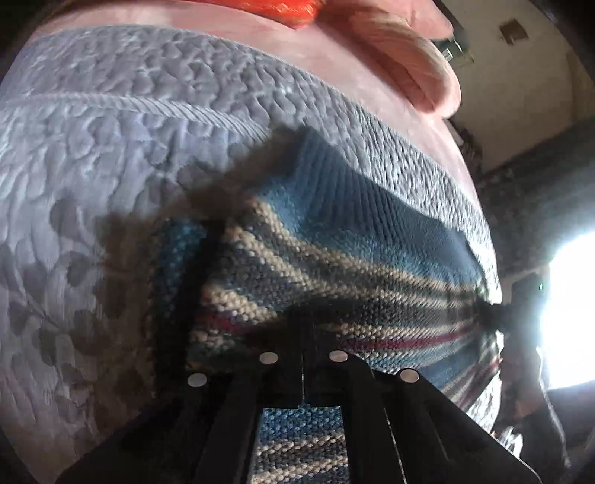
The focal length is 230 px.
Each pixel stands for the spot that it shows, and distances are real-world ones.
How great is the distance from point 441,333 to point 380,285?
0.102m

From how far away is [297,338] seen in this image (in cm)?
9.4

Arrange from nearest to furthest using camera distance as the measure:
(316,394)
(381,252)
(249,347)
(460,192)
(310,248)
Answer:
(316,394) < (249,347) < (310,248) < (381,252) < (460,192)

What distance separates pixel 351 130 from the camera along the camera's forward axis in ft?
0.747

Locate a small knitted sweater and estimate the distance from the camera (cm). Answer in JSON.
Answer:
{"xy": [335, 261], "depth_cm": 12.9}

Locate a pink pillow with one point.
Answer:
(406, 63)

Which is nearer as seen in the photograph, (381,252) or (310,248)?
(310,248)

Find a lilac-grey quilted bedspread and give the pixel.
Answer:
(112, 149)

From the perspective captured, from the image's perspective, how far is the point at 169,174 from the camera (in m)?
0.110

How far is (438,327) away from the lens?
16.7 centimetres

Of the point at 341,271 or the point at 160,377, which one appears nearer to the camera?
the point at 160,377

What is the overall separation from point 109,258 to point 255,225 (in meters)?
0.076

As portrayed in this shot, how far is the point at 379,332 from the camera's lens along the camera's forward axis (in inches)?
5.13

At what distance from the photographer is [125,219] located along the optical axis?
9.0 cm

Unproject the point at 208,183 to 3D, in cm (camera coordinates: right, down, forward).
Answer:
(-5.2, -3.5, 12.2)

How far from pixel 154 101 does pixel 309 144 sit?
122 mm

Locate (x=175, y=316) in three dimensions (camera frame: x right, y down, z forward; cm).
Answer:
(-5.2, 3.1, 8.3)

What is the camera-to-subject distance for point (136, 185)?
97mm

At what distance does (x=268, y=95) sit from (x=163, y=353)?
20.7 centimetres

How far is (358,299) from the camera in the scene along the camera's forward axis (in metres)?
0.129

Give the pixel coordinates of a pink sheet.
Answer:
[335, 48]
